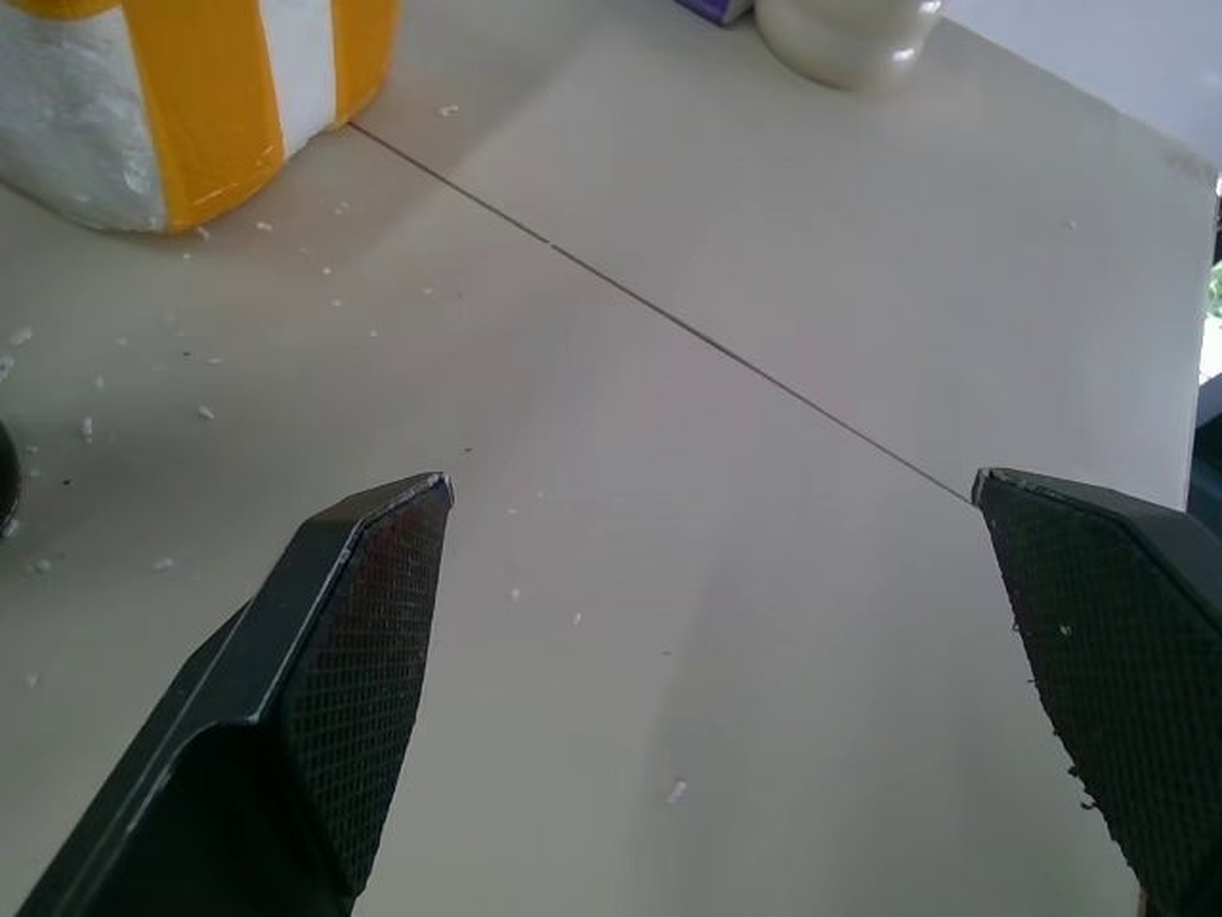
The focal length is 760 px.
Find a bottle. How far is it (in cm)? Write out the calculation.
Position in the image: (816, 29)
Endpoints: (768, 44), (921, 44)
Size in pixels = 921 - 768 = 153 px
Actual size ≈ 9.7 cm
Distance = focal length · actual size / size in pixels = 760 · 9.7 / 153 = 48.2 cm
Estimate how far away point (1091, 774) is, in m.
0.075
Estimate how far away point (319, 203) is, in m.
0.306
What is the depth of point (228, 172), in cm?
26.1
